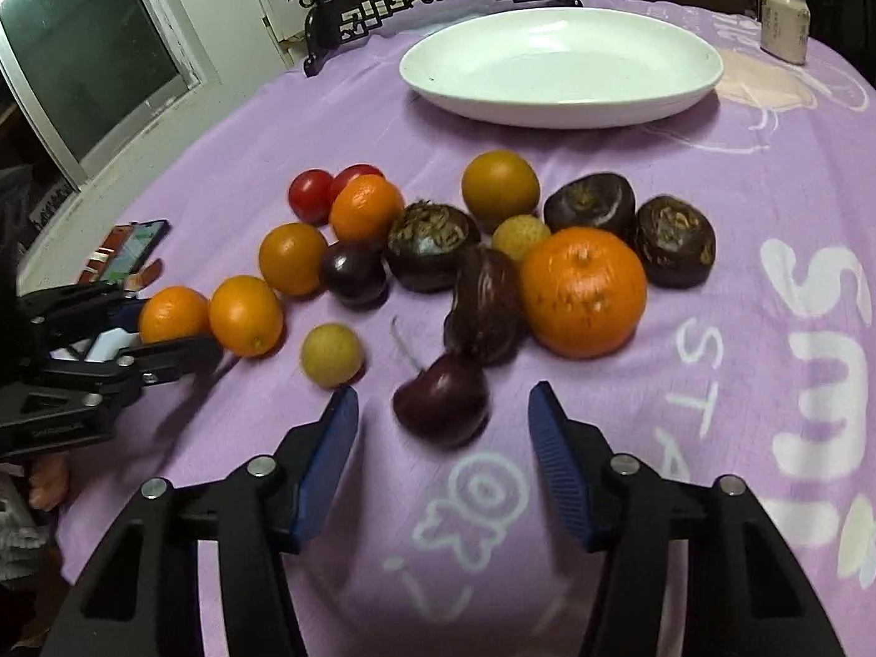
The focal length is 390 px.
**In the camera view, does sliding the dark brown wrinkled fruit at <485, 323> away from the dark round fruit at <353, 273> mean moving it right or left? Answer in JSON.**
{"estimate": "right"}

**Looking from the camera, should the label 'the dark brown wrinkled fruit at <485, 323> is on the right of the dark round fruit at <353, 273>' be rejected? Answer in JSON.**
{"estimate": "no"}

